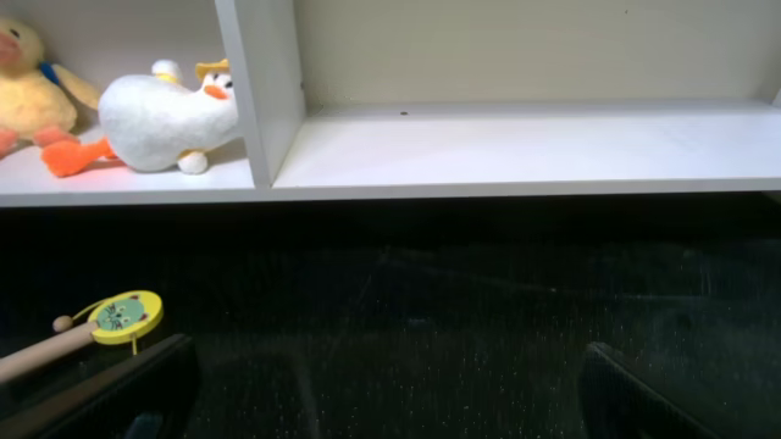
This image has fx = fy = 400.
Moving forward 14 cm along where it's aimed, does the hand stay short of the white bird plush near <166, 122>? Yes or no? yes
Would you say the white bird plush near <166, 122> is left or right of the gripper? Left, no doubt.
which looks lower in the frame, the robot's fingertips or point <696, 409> Point <696, 409> is lower in the frame.
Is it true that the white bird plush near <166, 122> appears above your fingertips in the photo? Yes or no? Yes.
